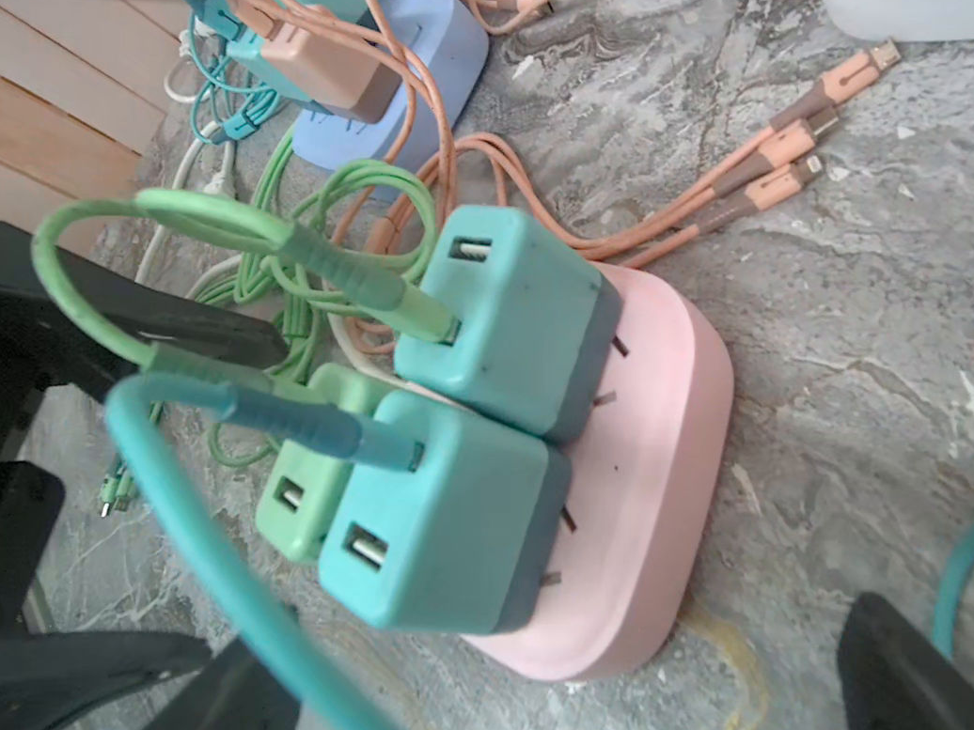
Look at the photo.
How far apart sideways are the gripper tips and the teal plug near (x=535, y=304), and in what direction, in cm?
0.3 cm to the left
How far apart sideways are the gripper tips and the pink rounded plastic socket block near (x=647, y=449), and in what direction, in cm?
2.3 cm to the right
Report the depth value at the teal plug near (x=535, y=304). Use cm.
13.8 cm
